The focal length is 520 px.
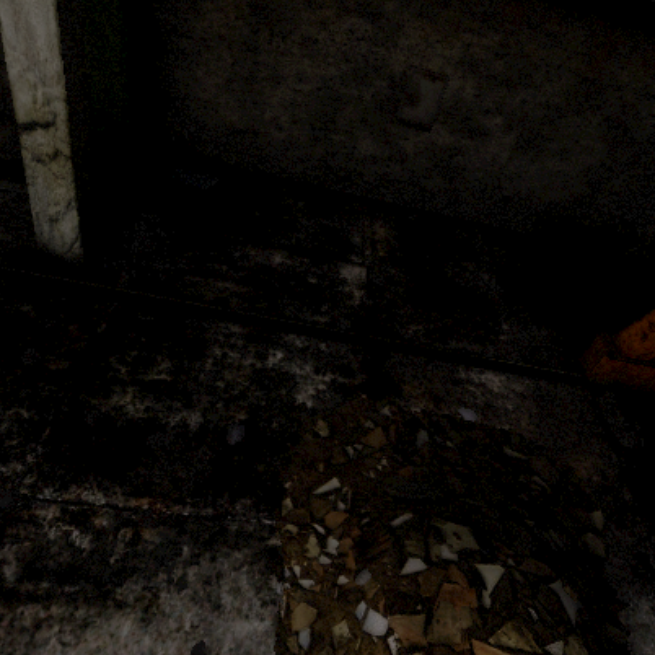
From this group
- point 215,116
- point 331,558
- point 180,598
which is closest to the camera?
point 180,598

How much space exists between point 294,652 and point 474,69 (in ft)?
23.1

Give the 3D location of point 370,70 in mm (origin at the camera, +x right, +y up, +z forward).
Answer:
(621, 3619, 7065)

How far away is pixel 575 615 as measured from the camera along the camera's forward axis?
378 cm

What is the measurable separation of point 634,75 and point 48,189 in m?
7.58

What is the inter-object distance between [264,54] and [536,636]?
7138 millimetres

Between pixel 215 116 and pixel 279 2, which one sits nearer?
pixel 279 2

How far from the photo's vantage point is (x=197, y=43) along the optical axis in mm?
6961

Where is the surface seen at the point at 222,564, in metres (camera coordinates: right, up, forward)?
(-0.77, -1.74, 4.05)

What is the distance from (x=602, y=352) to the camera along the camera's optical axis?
5848 mm

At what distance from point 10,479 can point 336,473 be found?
2556mm

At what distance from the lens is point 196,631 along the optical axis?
3725mm

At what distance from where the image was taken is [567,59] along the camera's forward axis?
679 cm

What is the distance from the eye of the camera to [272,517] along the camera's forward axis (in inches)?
172

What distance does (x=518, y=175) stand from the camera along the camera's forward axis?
316 inches

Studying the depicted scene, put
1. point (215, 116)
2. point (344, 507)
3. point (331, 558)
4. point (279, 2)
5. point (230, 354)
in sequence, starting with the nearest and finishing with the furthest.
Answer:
point (331, 558)
point (344, 507)
point (230, 354)
point (279, 2)
point (215, 116)

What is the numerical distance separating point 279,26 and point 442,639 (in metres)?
7.00

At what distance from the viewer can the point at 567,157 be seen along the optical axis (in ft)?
25.5

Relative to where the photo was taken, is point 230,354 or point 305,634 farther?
point 230,354

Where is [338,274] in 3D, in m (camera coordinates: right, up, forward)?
(0.16, 0.72, 6.82)

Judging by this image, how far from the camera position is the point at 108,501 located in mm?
4212

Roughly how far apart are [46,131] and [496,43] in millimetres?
5595
